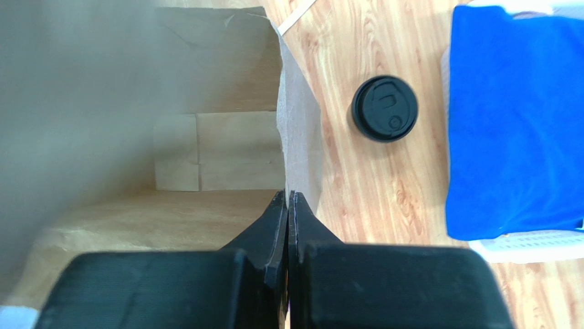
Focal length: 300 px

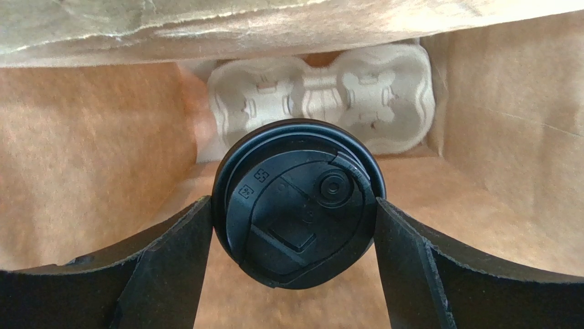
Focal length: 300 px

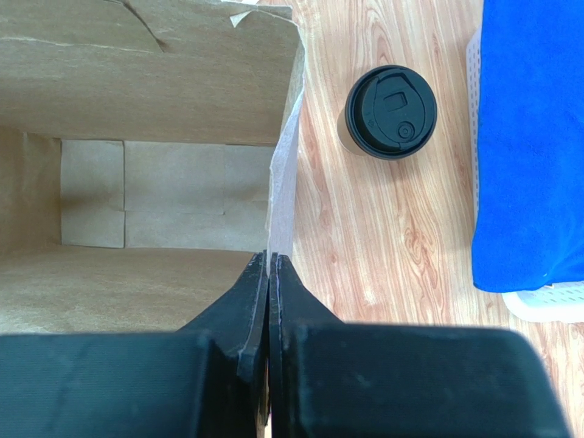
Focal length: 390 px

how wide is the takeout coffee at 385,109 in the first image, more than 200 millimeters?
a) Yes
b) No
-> b
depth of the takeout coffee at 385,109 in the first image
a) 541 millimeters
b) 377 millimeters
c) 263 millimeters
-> b
